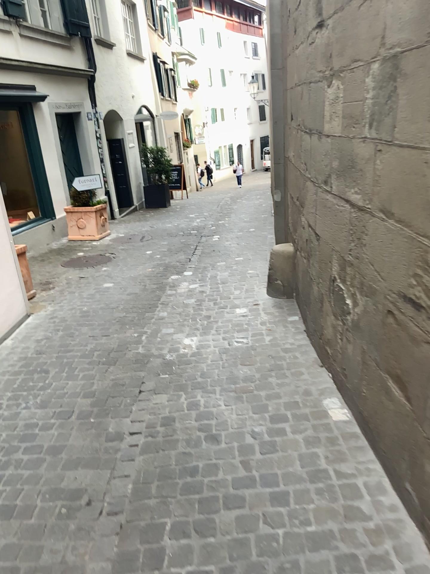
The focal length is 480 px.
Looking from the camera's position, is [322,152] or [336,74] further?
[322,152]

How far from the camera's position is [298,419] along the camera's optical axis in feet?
8.22

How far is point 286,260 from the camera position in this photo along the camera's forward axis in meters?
4.36

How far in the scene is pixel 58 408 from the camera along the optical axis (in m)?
2.84

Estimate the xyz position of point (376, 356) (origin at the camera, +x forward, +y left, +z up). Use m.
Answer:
(2.05, -0.70, -0.33)

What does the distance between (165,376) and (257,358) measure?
2.06 ft

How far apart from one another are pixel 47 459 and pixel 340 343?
1655 millimetres

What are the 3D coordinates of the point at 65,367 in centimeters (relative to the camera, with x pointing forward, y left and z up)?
(333, 104, -61)

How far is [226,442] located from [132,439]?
0.50 meters

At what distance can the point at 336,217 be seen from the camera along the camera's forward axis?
2.58m

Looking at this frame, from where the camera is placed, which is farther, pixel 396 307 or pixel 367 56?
pixel 367 56

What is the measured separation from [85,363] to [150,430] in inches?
40.1

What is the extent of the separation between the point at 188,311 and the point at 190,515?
2354 millimetres

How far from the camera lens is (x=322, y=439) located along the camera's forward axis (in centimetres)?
232

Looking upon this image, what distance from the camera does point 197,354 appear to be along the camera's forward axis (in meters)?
3.40

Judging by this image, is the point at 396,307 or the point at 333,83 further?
the point at 333,83

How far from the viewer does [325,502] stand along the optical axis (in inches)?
76.5

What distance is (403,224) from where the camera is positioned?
174 centimetres

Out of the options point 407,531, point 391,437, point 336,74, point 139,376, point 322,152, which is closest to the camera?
point 407,531

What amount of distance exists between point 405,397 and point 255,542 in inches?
31.0

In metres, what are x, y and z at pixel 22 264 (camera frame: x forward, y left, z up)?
(4.43, 1.78, 0.15)

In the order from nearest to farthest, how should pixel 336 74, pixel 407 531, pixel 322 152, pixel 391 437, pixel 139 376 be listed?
pixel 407 531, pixel 391 437, pixel 336 74, pixel 322 152, pixel 139 376

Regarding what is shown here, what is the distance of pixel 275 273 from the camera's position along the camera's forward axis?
4441 mm
